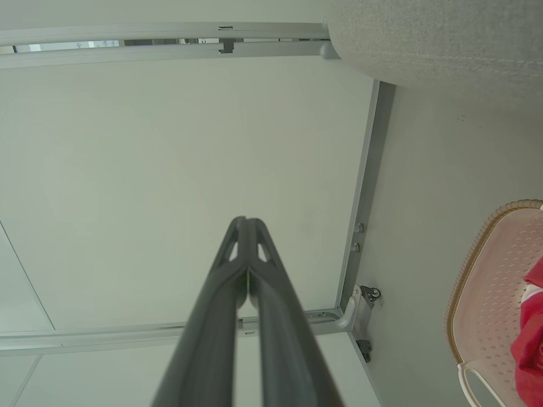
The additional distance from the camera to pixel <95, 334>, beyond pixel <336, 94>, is 0.191 m.
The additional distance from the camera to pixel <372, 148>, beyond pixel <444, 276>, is 0.237 m.
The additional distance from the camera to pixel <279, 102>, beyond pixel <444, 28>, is 0.564 m.
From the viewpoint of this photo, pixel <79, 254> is 0.871 m away.
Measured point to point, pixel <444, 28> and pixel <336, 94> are 0.611 m apart.
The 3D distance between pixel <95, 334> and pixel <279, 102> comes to 1.075 m.
